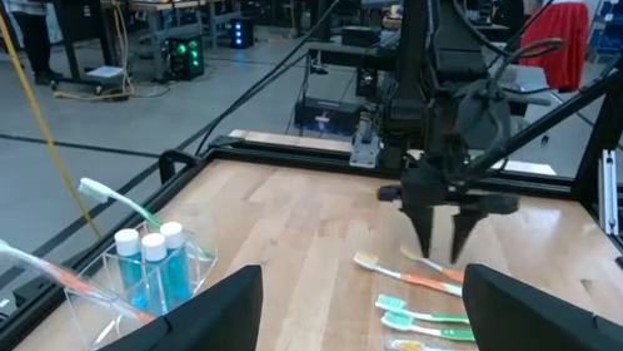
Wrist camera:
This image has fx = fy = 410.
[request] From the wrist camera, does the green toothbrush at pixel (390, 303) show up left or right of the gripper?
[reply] right
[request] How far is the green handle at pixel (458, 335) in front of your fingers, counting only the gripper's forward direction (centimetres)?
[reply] 27.1 cm
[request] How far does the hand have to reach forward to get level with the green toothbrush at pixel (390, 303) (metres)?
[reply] 0.315 m
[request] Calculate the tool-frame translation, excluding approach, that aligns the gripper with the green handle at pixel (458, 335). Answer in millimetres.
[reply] 136 mm right, then 226 mm down
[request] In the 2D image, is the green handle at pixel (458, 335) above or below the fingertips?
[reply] below
